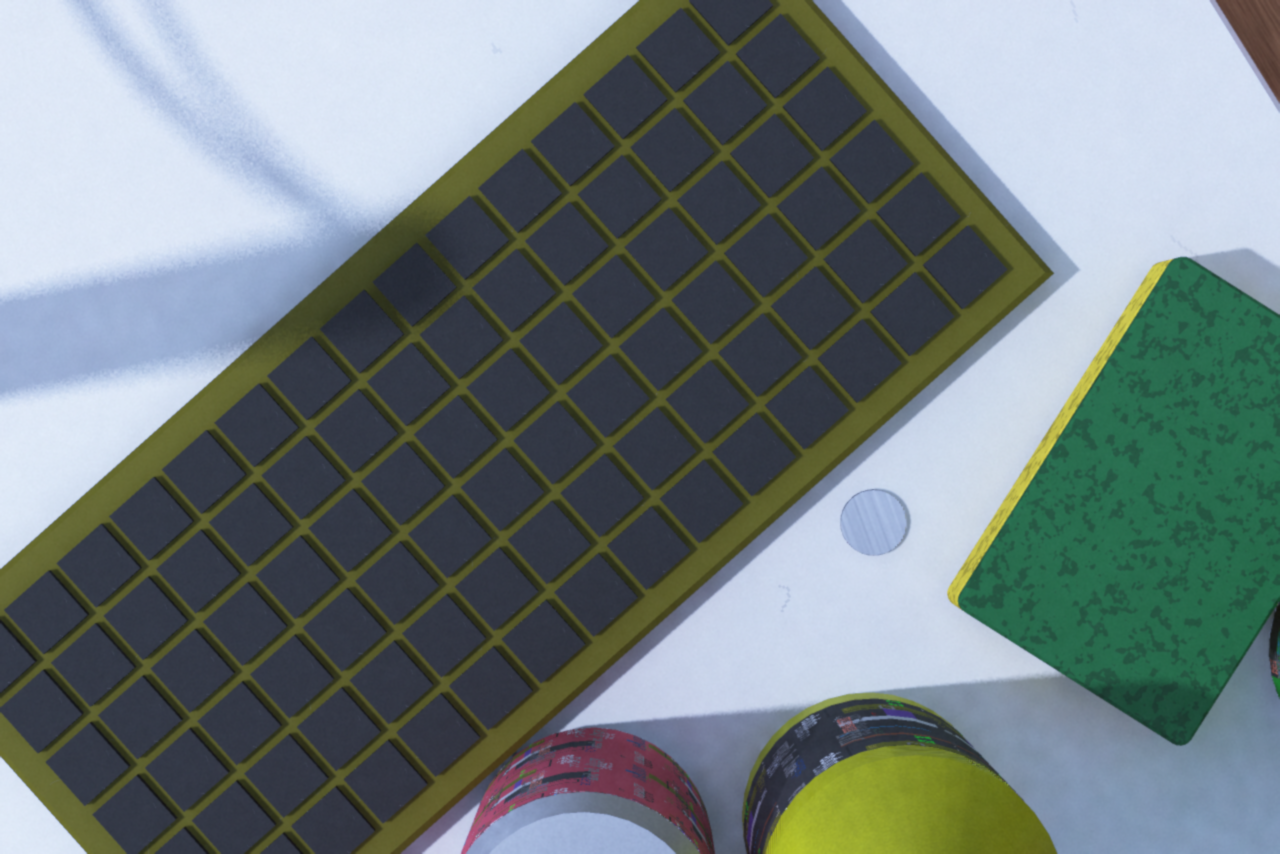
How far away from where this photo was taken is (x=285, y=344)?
2.268ft

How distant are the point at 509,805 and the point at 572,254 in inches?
6.36

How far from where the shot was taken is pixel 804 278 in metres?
0.69

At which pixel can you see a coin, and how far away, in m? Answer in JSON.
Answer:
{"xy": [873, 522], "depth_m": 0.704}

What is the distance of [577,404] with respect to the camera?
2.259ft

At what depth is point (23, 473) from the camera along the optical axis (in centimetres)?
70.6

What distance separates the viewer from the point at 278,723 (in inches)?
27.16

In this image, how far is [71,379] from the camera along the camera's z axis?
0.71m

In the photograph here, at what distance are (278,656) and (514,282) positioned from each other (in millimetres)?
119

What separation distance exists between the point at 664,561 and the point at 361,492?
0.08m

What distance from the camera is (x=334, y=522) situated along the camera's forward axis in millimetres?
689

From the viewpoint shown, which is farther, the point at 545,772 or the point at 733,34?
the point at 733,34

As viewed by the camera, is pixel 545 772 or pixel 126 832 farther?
pixel 126 832

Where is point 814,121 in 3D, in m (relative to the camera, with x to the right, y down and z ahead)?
(0.047, -0.082, 0.688)

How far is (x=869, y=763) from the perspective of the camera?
1.913 feet

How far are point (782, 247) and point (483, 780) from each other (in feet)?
0.55

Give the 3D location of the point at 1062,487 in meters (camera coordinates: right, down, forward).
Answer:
(0.112, 0.016, 0.675)
